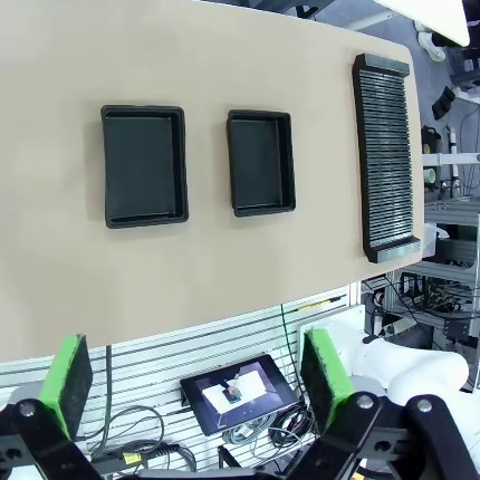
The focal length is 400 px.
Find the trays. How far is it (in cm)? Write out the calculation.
Pixel: (144, 165)
Endpoints: (143, 106), (147, 225)
Size in pixels = sqrt((147 - 143)^2 + (225 - 106)^2) = 119 px
Real size ≈ 19.1 cm
Depth = focal length * real size / size in pixels = 400 * 19.1 / 119 = 64.2 cm
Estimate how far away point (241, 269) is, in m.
0.748
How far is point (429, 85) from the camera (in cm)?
243.1
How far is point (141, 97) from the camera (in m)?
0.642
